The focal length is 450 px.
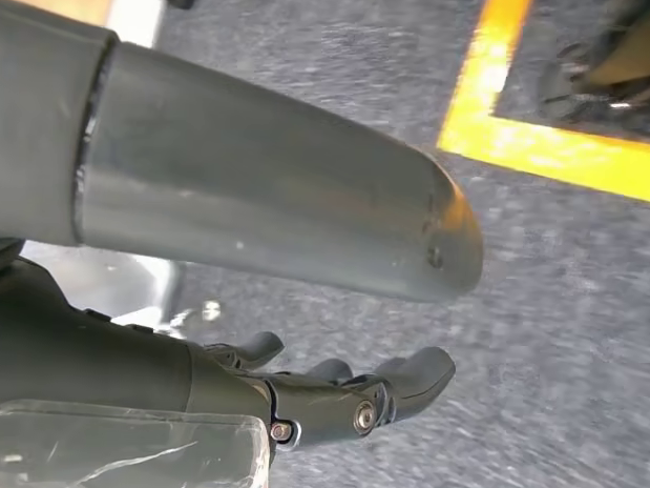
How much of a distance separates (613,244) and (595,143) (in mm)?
115

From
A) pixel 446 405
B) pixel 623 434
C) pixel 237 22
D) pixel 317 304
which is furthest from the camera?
pixel 237 22

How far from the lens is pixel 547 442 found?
0.51 m

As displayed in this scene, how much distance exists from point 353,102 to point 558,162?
34.1cm

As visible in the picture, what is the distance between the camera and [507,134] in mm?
571

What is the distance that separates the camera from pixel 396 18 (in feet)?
2.29

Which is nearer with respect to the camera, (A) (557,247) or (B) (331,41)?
(A) (557,247)

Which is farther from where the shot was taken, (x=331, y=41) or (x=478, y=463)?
(x=331, y=41)

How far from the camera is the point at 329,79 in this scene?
782 millimetres

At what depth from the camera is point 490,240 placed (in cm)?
57.5

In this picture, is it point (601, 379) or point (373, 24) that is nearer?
point (601, 379)

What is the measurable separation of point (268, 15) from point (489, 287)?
688mm

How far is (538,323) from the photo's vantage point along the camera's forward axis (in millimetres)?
529

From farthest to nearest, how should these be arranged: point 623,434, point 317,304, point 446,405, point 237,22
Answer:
point 237,22 > point 317,304 > point 446,405 > point 623,434

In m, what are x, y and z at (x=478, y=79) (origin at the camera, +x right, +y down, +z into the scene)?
(0.205, -0.219, 0.603)

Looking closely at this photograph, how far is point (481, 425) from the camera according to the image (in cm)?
56.4

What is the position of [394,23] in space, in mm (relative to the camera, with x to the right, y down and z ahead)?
(107, -340, 699)

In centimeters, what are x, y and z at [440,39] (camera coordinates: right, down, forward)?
(16.4, -29.1, 64.4)

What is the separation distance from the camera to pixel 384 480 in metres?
0.65

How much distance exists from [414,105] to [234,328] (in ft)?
1.78

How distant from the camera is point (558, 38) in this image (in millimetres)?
538

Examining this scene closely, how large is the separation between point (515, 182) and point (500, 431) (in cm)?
30.8

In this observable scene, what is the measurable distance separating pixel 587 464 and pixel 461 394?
0.15 metres
